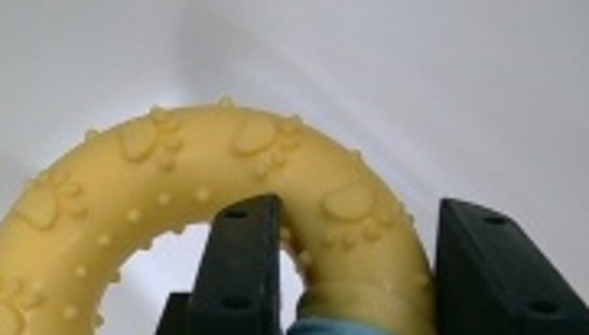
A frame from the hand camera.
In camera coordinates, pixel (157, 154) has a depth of 4.4 inches.
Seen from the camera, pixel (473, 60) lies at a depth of 8.9 inches.
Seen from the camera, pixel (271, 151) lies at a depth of 4.4 inches.
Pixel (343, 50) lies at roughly 10.7 inches from the camera.
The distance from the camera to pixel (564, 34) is 7.7 inches.
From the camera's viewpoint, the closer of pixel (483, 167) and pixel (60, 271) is pixel (60, 271).
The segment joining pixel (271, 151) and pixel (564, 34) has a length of 4.7 inches.
